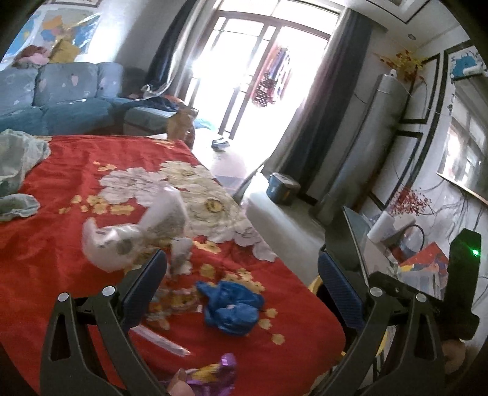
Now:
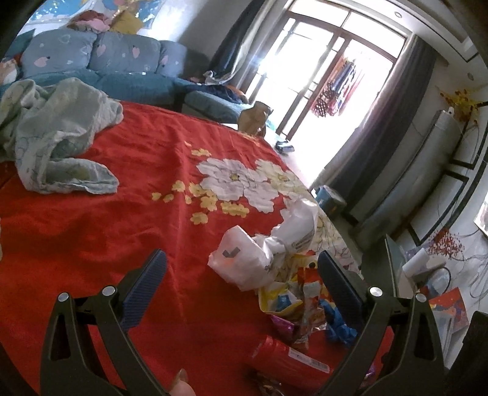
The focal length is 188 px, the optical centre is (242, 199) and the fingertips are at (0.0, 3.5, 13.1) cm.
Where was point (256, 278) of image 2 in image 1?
[107, 261]
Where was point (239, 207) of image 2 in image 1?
[126, 207]
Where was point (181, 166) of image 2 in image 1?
[82, 184]
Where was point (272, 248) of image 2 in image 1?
[123, 234]
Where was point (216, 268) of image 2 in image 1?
[86, 256]
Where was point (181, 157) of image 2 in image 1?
[85, 176]
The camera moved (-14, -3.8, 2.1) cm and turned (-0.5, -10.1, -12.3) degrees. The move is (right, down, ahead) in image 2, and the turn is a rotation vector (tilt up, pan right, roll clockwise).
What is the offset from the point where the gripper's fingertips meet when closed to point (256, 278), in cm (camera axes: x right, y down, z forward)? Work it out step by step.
Match in image 1: (107, 261)
Lens distortion: too large to triangulate
Depth by eye ≈ 15.5 cm
Right of the camera ≈ 1.2 cm
Down from the camera ≈ 7.0 cm
Offset = (right, down, depth) − fingertips = (1.2, 7.0, 15.5) − (0.0, 3.5, 13.1) = (1.2, 3.5, 2.4) cm
Between the fingers? no
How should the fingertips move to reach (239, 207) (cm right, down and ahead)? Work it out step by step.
Match in image 1: (126, 207)
Lens distortion: too large to triangulate
Depth by eye ≈ 28.5 cm
Right of the camera ≈ -0.6 cm
Down from the camera ≈ 1.1 cm
Offset = (right, down, depth) − fingertips = (-0.6, 1.1, 28.5) − (0.0, 3.5, 13.1) = (-0.6, -2.4, 15.4) cm
Between the fingers? no
